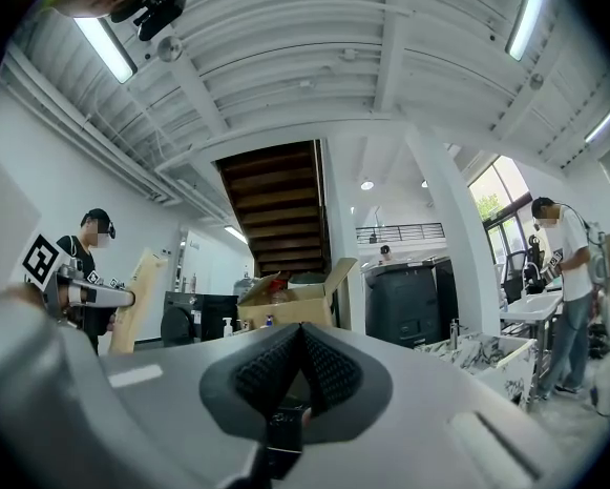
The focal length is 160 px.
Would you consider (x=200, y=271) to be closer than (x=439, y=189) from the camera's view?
No

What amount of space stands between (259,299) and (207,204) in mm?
2130

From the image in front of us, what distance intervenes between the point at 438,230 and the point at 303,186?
23.320 ft

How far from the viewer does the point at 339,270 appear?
0.992 metres

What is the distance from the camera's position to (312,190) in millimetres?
2086

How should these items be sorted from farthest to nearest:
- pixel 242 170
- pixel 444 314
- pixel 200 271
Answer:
1. pixel 200 271
2. pixel 242 170
3. pixel 444 314

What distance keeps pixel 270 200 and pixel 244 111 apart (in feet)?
3.700

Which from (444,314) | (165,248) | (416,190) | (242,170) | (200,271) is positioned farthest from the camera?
(416,190)

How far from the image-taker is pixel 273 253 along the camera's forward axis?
285.6 cm

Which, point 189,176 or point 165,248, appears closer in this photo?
point 189,176

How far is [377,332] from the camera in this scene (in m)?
1.063

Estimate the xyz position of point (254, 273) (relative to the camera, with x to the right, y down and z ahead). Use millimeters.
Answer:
(-960, 559, 2917)

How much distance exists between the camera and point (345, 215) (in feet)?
3.927

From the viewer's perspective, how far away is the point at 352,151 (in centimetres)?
463.3

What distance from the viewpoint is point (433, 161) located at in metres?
1.047

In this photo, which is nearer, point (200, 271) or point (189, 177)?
point (189, 177)

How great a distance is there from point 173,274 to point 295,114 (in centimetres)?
302.0

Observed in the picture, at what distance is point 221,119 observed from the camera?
131.8 cm

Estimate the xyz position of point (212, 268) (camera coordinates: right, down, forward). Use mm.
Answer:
(-2057, 534, 3222)

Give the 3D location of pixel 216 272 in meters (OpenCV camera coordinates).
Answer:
(-2.020, 0.646, 3.331)

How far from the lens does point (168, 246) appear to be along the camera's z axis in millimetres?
2251

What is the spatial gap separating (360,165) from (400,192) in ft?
7.719

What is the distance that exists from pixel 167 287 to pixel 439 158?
3.900m
